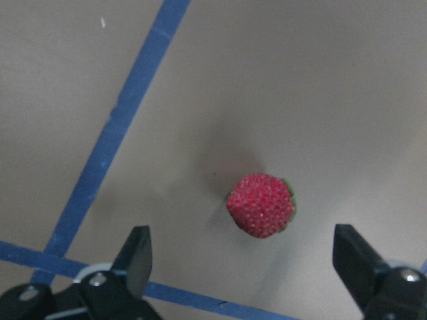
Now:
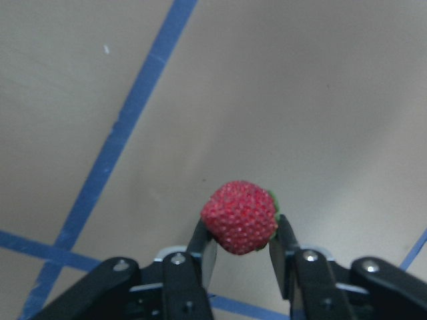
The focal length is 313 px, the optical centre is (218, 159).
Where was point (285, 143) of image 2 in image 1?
[303, 131]
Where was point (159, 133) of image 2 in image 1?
[164, 121]
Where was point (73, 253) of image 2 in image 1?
[66, 260]
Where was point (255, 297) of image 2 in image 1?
[269, 302]
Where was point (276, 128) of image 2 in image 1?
[294, 114]
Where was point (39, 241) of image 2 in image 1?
[27, 247]
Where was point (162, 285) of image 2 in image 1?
on the gripper
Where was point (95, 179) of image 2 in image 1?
[91, 175]
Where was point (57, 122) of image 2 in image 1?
[46, 108]
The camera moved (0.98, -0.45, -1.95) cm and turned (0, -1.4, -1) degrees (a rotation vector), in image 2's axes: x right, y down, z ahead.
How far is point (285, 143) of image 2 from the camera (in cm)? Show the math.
Match in image 1: (303, 131)
Lens distortion: small
Without the rotation = (303, 131) rotated by (0, 1.4, 1) degrees = (312, 132)
Disparity in x = 312 - 285 = 27 px
Pixels from centre = 312 - 218 = 94 px
Depth = (focal length × move right - pixels from centre × move ahead) / disparity = (313 × 0.98 - 94 × (-1.95)) / 27 = (306.74 - (-183.3)) / 27 = 490.04 / 27 = 18.1 cm
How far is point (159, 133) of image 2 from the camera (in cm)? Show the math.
Match in image 1: (164, 121)
Lens distortion: small
Without the rotation = (164, 121) rotated by (0, 1.4, 1) degrees = (173, 120)
Disparity in x = 173 - 159 = 14 px
Pixels from centre = 173 - 218 = -45 px
Depth = (focal length × move right - pixels from centre × move ahead) / disparity = (313 × 0.98 - (-45) × (-1.95)) / 14 = (306.74 - 87.75) / 14 = 218.99 / 14 = 15.6 cm
